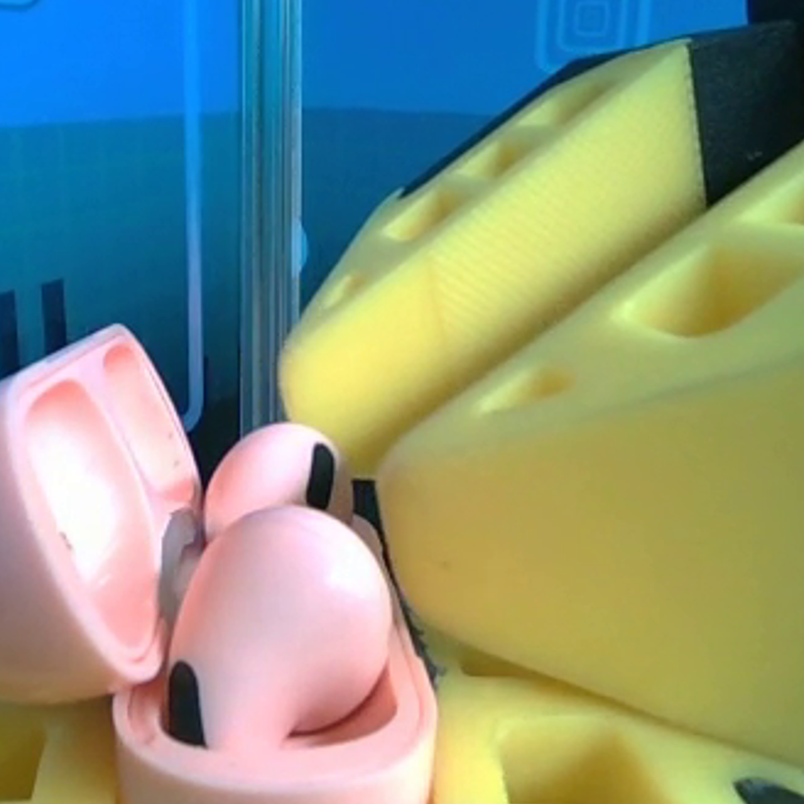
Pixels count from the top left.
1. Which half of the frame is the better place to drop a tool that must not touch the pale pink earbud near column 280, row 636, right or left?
Right.
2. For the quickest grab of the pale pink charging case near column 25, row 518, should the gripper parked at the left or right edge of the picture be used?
Left.
